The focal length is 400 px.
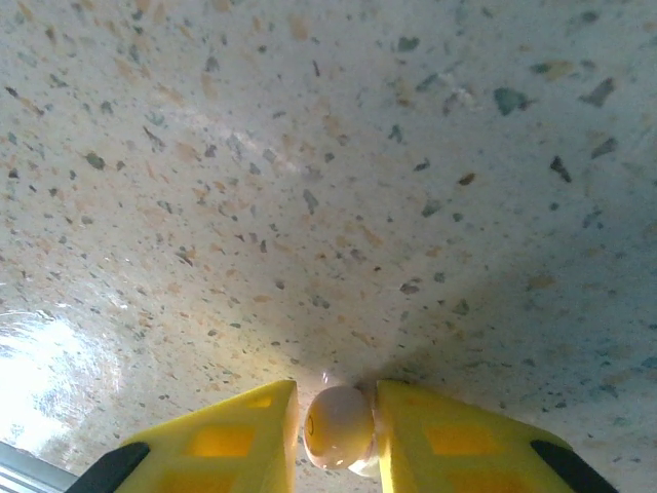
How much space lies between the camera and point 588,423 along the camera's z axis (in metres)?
0.080

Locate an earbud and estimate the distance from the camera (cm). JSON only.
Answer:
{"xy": [336, 423], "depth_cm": 8.6}

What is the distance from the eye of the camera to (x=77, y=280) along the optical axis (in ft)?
0.323

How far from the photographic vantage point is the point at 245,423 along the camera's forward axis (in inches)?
2.75

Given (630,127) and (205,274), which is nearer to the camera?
(630,127)

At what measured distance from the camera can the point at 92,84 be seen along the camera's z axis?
6.5cm

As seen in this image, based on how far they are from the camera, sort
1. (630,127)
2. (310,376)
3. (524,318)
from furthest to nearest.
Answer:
1. (310,376)
2. (524,318)
3. (630,127)

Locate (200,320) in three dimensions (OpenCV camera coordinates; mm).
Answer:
(-30, 17, 94)

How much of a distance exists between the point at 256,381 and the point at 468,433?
2.19 inches

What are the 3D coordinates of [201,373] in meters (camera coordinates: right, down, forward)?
(-0.035, 0.033, 0.108)

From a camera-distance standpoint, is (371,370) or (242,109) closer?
(242,109)

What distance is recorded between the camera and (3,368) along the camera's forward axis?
0.464ft

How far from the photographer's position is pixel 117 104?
66 millimetres

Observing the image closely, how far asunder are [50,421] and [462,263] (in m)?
0.177

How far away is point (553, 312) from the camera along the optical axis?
0.220ft

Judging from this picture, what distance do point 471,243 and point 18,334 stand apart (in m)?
0.136

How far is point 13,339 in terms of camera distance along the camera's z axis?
0.126m

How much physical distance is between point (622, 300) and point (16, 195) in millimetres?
118
